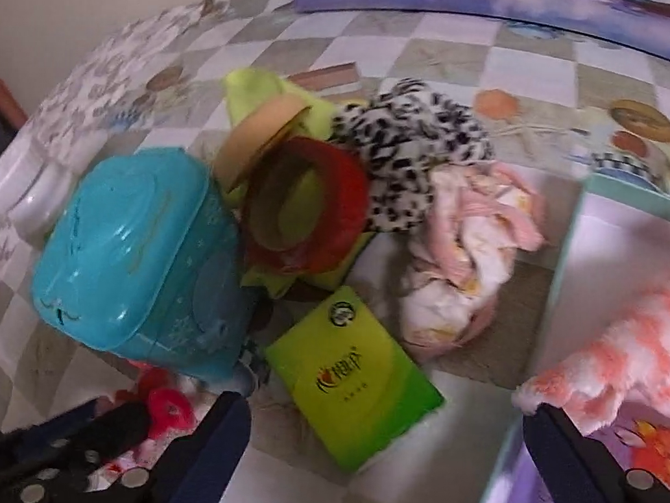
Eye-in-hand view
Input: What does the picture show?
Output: A gripper's view of a cluttered table with a blue container, rolls of tape, crumpled cloths and a green packet.
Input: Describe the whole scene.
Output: A table with a checked, seashell-patterned cover holds a blue lidded container, rolls of tape, a green packet and crumpled patterned cloths. On the right, a pink and white fuzzy item rests in an open box. Dark gripper parts show along the bottom edge.
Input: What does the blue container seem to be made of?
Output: Shiny plastic
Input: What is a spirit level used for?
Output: Checking if a surface is level
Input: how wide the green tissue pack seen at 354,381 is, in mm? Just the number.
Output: 47
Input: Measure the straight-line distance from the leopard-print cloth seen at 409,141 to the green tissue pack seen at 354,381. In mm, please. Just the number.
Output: 92
